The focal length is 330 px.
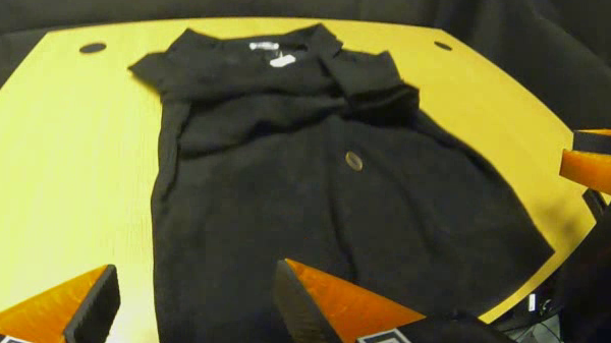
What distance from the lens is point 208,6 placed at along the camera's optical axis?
0.64 meters

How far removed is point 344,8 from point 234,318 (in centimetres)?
83.0

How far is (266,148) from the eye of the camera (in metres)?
0.32

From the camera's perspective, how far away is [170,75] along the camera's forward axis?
1.165ft

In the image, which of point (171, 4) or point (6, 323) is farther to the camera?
point (171, 4)

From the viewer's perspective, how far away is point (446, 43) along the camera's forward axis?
783 mm

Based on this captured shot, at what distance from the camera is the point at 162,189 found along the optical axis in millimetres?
252

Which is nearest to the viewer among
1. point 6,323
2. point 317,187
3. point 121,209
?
point 6,323

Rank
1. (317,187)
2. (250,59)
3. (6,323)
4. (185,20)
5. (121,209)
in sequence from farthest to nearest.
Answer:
(185,20), (250,59), (317,187), (121,209), (6,323)

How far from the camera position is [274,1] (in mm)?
688

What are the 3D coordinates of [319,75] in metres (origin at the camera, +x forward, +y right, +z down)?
(0.389, 0.022, -0.132)

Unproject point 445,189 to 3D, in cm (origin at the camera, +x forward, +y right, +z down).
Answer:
(33.7, 15.9, 2.7)

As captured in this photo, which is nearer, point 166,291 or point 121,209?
point 166,291

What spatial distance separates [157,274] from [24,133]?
0.823 ft

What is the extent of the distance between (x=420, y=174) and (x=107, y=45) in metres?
0.55

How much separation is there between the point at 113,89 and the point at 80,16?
0.40 metres

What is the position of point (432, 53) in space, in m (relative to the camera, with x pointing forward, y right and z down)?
(0.682, 0.323, -0.288)

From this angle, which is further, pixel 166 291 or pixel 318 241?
pixel 318 241

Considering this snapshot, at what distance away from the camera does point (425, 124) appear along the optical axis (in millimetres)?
411

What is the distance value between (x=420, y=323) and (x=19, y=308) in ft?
0.44

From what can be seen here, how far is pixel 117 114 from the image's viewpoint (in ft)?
1.04

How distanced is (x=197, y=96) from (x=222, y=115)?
0.04 metres

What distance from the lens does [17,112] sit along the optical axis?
276mm
